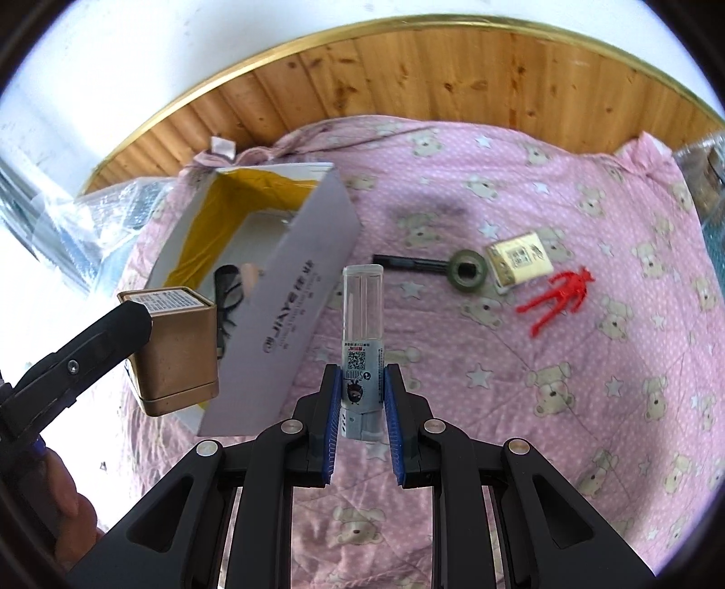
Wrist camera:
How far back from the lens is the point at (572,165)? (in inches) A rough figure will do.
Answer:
12 in
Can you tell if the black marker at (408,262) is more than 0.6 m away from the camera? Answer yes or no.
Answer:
no
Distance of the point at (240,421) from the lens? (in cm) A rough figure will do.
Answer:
24 cm
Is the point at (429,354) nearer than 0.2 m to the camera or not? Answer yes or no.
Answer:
no
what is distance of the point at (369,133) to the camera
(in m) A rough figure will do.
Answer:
0.40 m
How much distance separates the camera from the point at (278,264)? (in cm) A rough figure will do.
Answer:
25 cm
